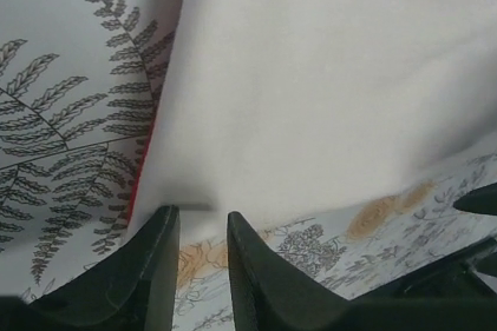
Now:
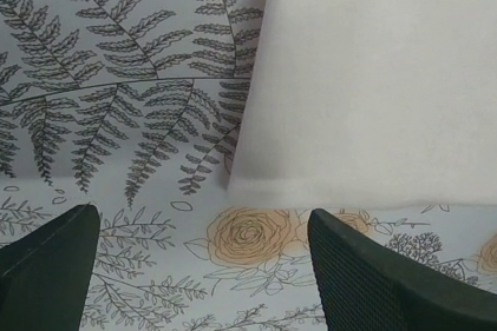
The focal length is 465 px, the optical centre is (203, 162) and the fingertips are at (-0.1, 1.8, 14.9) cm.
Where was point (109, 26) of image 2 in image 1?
[5, 103]
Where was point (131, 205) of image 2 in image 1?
[39, 281]
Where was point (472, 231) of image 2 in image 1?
[345, 214]
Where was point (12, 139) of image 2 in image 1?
out of view
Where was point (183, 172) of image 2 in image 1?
[97, 235]
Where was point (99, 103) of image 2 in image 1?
out of view
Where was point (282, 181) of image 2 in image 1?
[194, 218]
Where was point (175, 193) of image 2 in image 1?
[88, 257]
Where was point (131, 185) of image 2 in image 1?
[38, 262]
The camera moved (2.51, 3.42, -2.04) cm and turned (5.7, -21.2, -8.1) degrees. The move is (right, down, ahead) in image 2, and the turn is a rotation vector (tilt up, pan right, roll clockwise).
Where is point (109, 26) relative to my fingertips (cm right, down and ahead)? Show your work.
Match in image 1: (5, 103)
Lens distortion: small
Corrected for the turn = (5, 103) rotated by (-5.7, 21.2, 8.1) degrees = (194, 139)
Disparity in y = 139 - 26 = 113 px
Pixels from centre = 139 - 162 = -23 px
Depth = (focal length × move down - pixels from centre × move ahead) / disparity = (465 × 3.42 - (-23) × (-2.04)) / 113 = (1590.3 - 46.92) / 113 = 1543.38 / 113 = 13.7 cm
Right of the camera = (x - centre x) × depth / focal length = (109 - 203) × 13.7 / 465 = -2.8 cm
Down from the camera = (y - centre y) × depth / focal length = (26 - 162) × 13.7 / 465 = -4.0 cm
From the fingertips = (right, down, depth) - fingertips = (-2.8, -4.0, 13.7) - (-0.1, 1.8, 14.9) = (-2.7, -5.8, -1.2) cm
Is that point where the fingertips would close? no
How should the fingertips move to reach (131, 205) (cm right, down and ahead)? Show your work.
Match in image 1: (39, 281)
Lens distortion: small
Corrected for the turn = (39, 281) rotated by (-5.7, 21.2, 8.1) degrees = (197, 311)
Disparity in y = 311 - 205 = 106 px
Pixels from centre = 311 - 162 = 149 px
Depth = (focal length × move down - pixels from centre × move ahead) / disparity = (465 × 3.42 - 149 × (-2.04)) / 106 = (1590.3 - (-303.96)) / 106 = 1894.26 / 106 = 17.9 cm
Right of the camera = (x - centre x) × depth / focal length = (131 - 203) × 17.9 / 465 = -2.8 cm
Down from the camera = (y - centre y) × depth / focal length = (205 - 162) × 17.9 / 465 = 1.7 cm
From the fingertips = (right, down, depth) - fingertips = (-2.8, 1.7, 17.9) - (-0.1, 1.8, 14.9) = (-2.7, -0.1, 3.0) cm
Is that point where the fingertips would close? no
